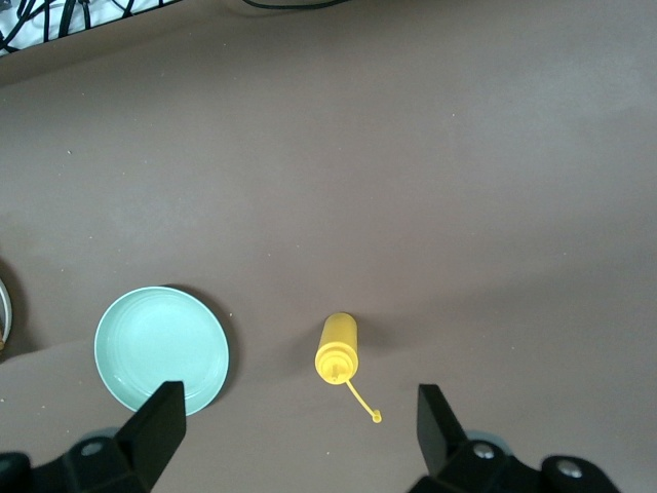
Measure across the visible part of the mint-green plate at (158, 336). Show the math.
True size ≈ 19.7 cm
Edges: (94, 344), (228, 354)
Apparent size = √((228 − 94)² + (354 − 344)²) = 134 px
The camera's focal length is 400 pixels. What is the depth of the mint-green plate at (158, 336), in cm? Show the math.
Depth = focal length × true size ÷ apparent size = 400 × 19.7 ÷ 134 = 58.8 cm
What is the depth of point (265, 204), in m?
0.562
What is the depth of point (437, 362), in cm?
57.1
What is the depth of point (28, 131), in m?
0.571
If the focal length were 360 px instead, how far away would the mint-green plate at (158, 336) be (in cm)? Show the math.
Depth = focal length × true size ÷ apparent size = 360 × 19.7 ÷ 134 = 52.9 cm
